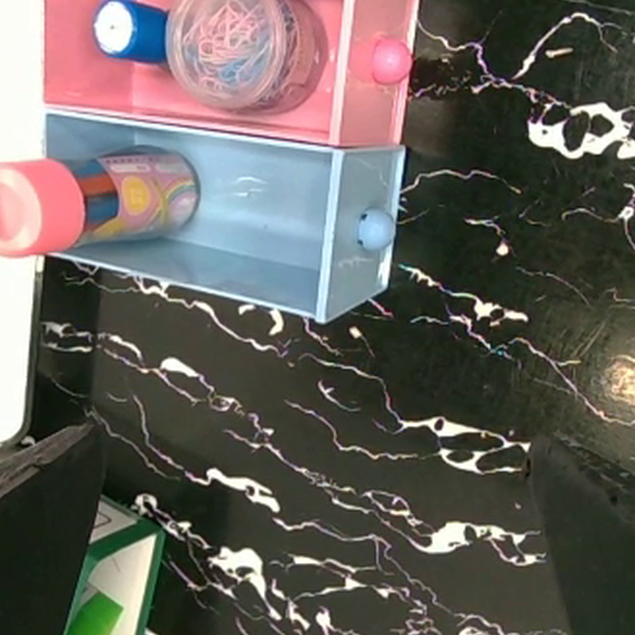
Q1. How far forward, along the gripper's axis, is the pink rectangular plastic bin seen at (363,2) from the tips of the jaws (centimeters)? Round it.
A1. Something like 22 centimeters.

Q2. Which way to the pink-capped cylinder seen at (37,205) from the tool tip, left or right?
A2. It's left for the pink-capped cylinder seen at (37,205).

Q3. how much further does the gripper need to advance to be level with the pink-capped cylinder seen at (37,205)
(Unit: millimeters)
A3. 168 millimeters more.

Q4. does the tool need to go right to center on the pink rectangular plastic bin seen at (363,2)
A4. yes

